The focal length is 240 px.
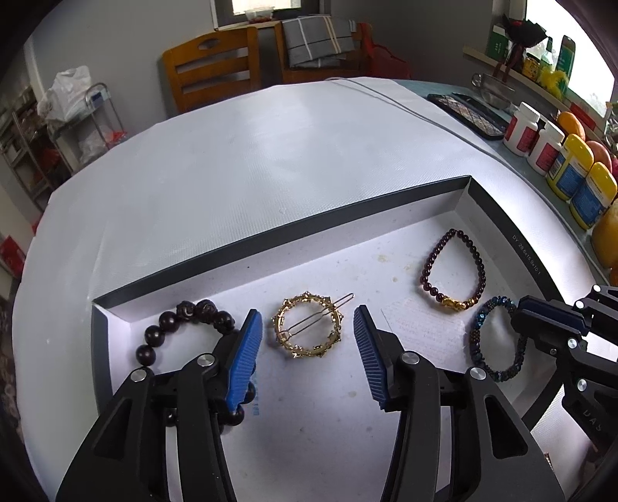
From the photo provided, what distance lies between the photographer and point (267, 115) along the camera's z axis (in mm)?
291

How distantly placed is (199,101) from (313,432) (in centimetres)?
113.6

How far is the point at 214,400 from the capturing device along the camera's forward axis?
0.198 feet

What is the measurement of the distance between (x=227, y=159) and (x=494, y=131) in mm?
433

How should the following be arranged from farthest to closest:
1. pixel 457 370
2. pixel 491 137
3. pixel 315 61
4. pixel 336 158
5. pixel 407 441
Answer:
1. pixel 315 61
2. pixel 491 137
3. pixel 336 158
4. pixel 457 370
5. pixel 407 441

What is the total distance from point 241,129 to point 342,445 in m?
0.34

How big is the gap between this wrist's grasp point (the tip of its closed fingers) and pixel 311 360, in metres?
0.03

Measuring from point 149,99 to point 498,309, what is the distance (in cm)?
128.2

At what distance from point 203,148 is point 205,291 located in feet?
0.67

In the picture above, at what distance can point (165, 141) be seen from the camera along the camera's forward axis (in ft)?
0.92

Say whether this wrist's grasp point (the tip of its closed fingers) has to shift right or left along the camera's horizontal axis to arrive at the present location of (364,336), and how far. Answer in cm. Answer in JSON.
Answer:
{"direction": "right", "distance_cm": 2.5}

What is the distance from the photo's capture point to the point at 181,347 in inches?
4.99

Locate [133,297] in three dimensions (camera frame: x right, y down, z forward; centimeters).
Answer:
(-10.8, 2.6, 11.6)

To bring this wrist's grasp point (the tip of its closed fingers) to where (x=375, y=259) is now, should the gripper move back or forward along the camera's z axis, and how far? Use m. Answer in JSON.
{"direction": "forward", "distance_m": 0.027}

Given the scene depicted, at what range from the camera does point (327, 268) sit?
6.09 inches

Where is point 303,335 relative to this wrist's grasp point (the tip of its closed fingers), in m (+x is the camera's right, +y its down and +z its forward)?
(-0.003, 0.011, 0.001)

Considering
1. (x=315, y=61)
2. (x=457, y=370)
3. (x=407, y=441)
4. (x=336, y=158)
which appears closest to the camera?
(x=407, y=441)

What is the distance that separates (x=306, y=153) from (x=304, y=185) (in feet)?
0.17

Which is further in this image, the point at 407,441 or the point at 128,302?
the point at 128,302

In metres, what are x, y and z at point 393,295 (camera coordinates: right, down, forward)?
(0.054, 0.026, 0.143)

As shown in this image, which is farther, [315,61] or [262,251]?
[315,61]

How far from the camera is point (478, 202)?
0.505 feet

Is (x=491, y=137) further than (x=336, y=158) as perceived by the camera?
Yes

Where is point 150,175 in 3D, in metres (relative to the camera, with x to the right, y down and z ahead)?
(-0.195, -0.098, 0.233)

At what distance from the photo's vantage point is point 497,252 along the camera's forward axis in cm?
14.8

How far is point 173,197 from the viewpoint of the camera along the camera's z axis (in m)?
0.21

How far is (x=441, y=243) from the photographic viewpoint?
159mm
